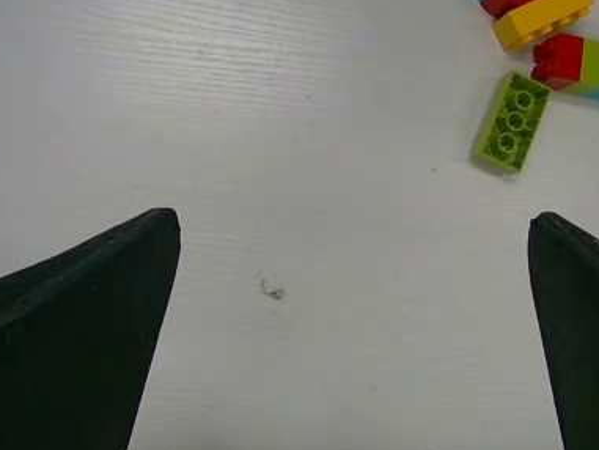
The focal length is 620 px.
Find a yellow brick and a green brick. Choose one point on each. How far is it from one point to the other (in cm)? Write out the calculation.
Yellow brick: at (560, 8), depth ≈ 41.5 cm
Green brick: at (519, 104), depth ≈ 42.5 cm
Gap across the image ≈ 6.9 cm
Depth gap = 42.5 - 41.5 = 1.0 cm
Total distance = √(gap across the image² + depth gap²) = √(6.9² + 1.0²) = 7.0 cm
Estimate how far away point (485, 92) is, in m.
0.43
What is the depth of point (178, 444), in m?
0.37
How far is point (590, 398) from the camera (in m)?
0.11
